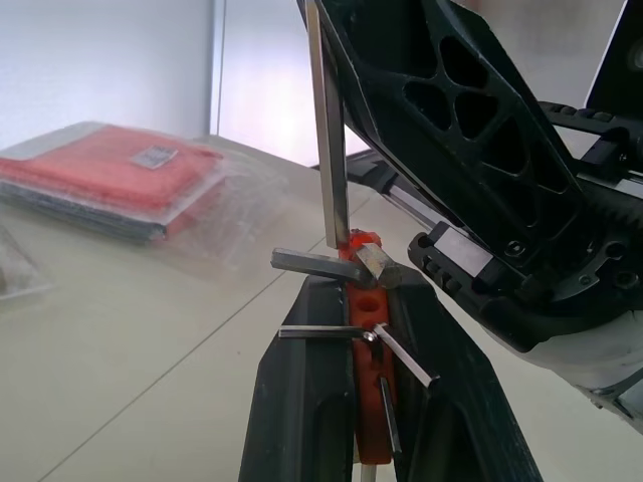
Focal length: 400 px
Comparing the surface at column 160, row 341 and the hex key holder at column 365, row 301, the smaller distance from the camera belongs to the hex key holder at column 365, row 301.
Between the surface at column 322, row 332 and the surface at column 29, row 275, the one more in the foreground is the surface at column 322, row 332.
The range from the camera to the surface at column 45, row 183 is 46.1 centimeters.
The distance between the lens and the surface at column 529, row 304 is 9.6 centimeters.
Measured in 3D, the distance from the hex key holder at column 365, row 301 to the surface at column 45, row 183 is 51.2 centimeters.
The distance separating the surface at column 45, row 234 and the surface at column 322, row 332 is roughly 48.0 centimeters.
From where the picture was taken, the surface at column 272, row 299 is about 42.1 centimeters away.
